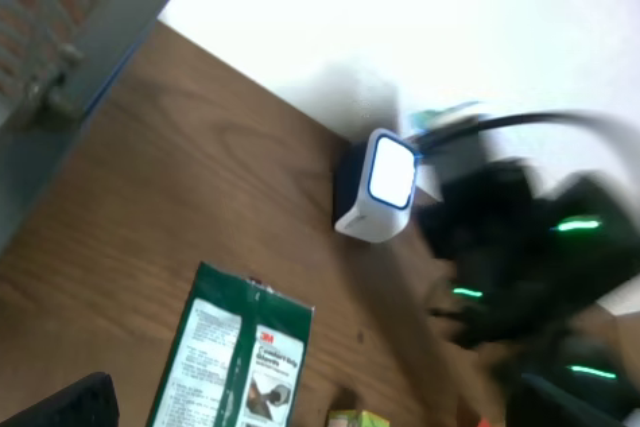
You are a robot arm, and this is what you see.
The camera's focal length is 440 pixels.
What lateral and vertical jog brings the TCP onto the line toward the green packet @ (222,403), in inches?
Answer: Slide 3 in left and 9 in down.
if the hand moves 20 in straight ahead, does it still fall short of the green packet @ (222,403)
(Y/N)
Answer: N
